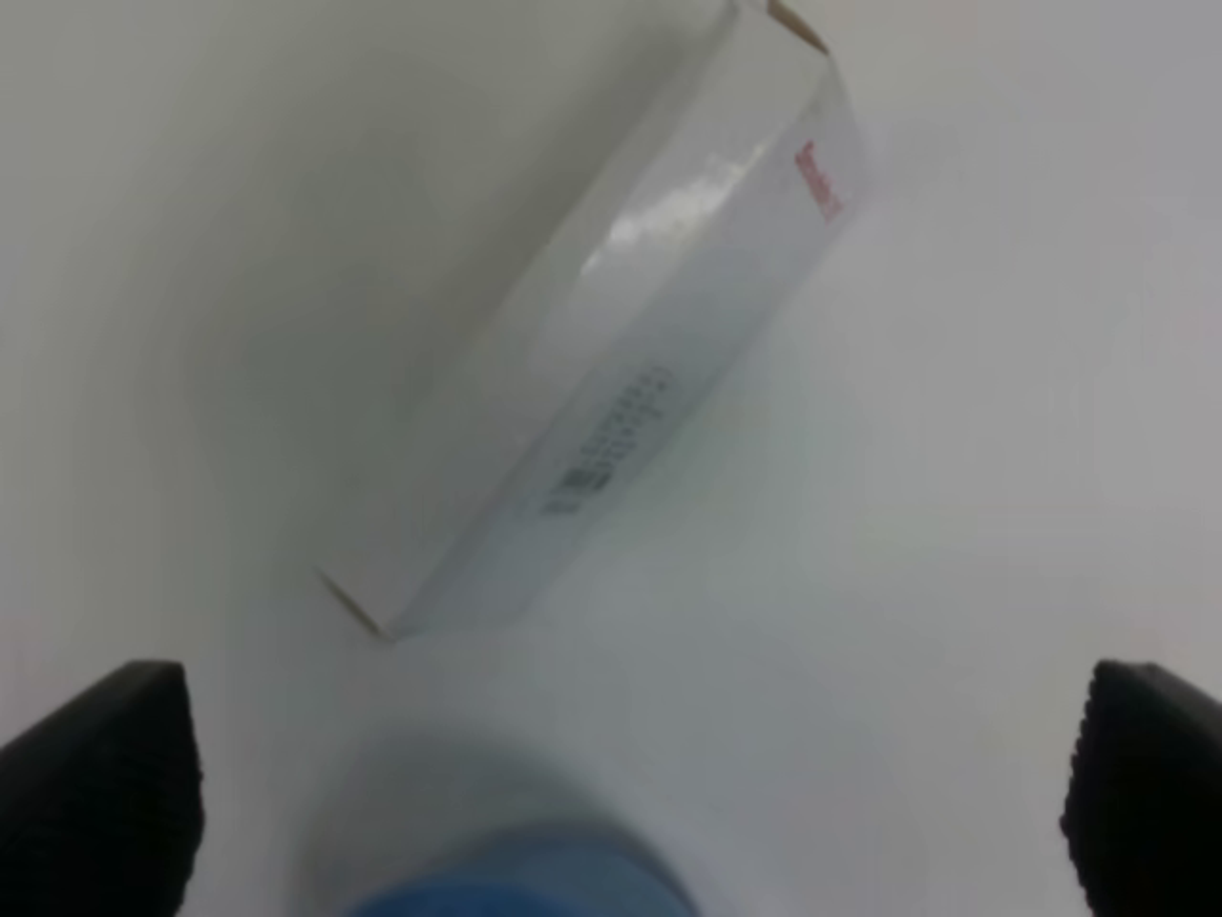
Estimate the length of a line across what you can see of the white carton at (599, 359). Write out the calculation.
Real size ≈ 14.4 cm
Endpoints: (389, 637), (831, 56)
Size in the image = √((831 − 389)² + (637 − 56)²) = 730 px
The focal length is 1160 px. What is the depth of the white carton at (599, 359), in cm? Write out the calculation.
Distance from the camera = focal length × real size / size in the image = 1160 × 14.4 / 730 = 22.9 cm
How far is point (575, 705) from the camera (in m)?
0.310
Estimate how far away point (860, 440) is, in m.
0.294
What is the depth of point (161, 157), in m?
0.346
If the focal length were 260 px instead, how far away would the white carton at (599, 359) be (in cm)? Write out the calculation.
Distance from the camera = focal length × real size / size in the image = 260 × 14.4 / 730 = 5.1 cm
